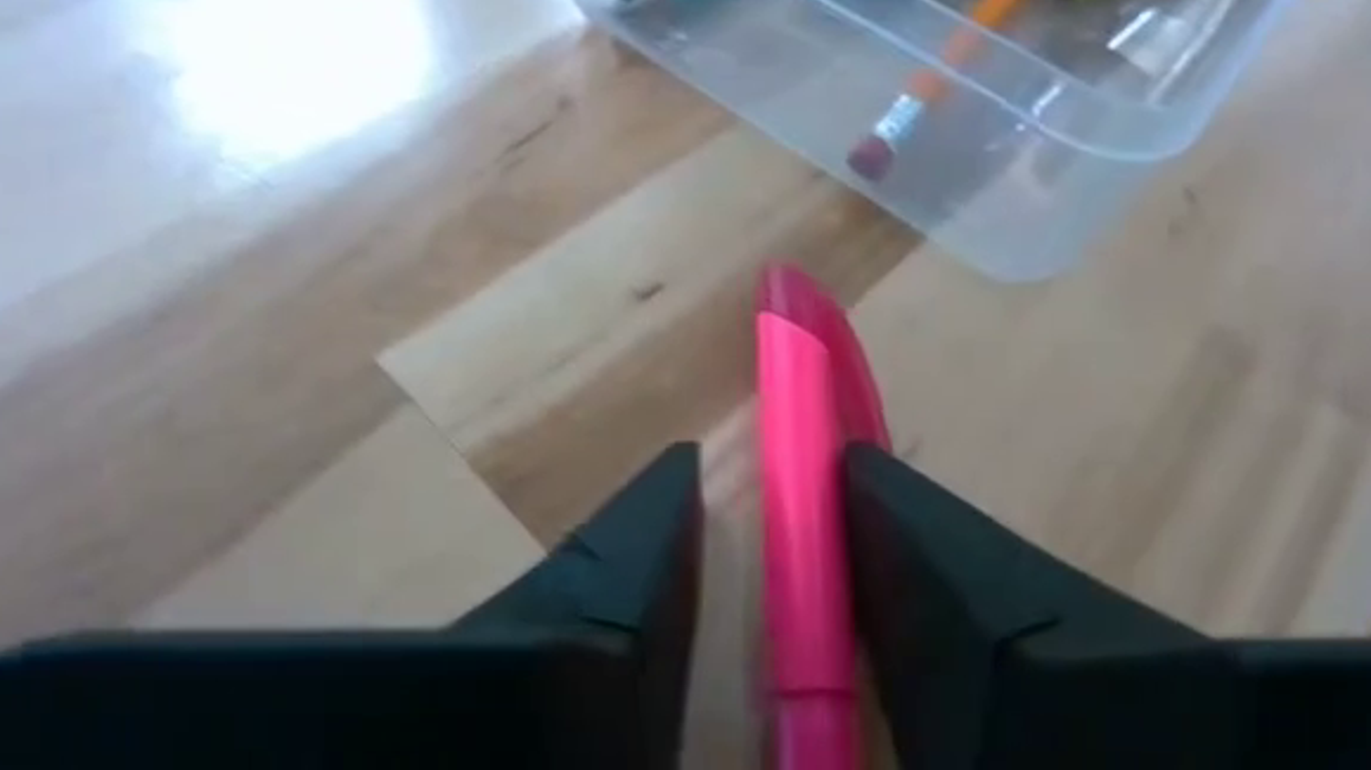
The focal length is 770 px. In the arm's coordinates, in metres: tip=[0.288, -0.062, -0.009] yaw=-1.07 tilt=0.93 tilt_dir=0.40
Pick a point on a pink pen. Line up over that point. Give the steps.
Pink pen: at (822, 406)
Going straight down, the gripper lands at: (779, 483)
Offset right in the picture ≈ 0.004 m
Offset up in the picture ≈ 0.007 m
Picture right, in the arm's axes = (cos(yaw), sin(yaw)) = (cos(-1.07), sin(-1.07)) = (0.480, -0.877)
Picture up, in the arm's axes = (-sin(yaw), cos(yaw)) = (0.877, 0.480)
Move = offset right × picture right + offset up × picture up = 0.004 × (0.480, -0.877) + 0.007 × (0.877, 0.480) = (0.008, 0.000) m
New position = tip + move = (0.288, -0.062) + (0.008, 0.000) = (0.296, -0.062) m
Distance to move = √(0.008² + 0.000²) = 0.008 m
Already lined up (within 0.02 m)? 0.008 < 0.02, so yes
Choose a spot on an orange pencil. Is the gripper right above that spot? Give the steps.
Orange pencil: at (874, 157)
Going straight down, the gripper lands at: (779, 483)
Offset right in the picture ≈ 0.020 m
Offset up in the picture ≈ 0.064 m
Picture right, in the arm's axes = (cos(yaw), sin(yaw)) = (cos(-1.07), sin(-1.07)) = (0.480, -0.877)
Picture up, in the arm's axes = (-sin(yaw), cos(yaw)) = (0.877, 0.480)
Move = offset right × picture right + offset up × picture up = 0.020 × (0.480, -0.877) + 0.064 × (0.877, 0.480) = (0.066, 0.013) m
New position = tip + move = (0.288, -0.062) + (0.066, 0.013) = (0.354, -0.049) m
Distance to move = √(0.066² + 0.013²) = 0.067 m
Lined up (within 0.02 m)? 0.067 ≥ 0.02, so no
